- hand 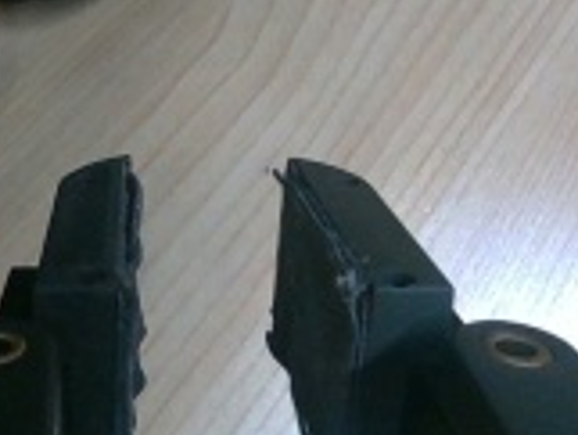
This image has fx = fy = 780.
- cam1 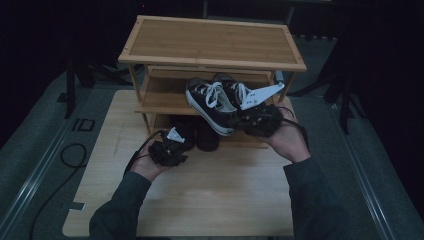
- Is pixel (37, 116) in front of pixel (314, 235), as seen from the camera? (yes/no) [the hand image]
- no
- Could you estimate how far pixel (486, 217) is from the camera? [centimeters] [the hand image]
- 21.3 cm
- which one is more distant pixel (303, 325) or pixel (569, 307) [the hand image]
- pixel (569, 307)
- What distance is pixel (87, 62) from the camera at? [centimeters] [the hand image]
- 20.3 cm
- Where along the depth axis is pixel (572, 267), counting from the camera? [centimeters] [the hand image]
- 21.4 cm
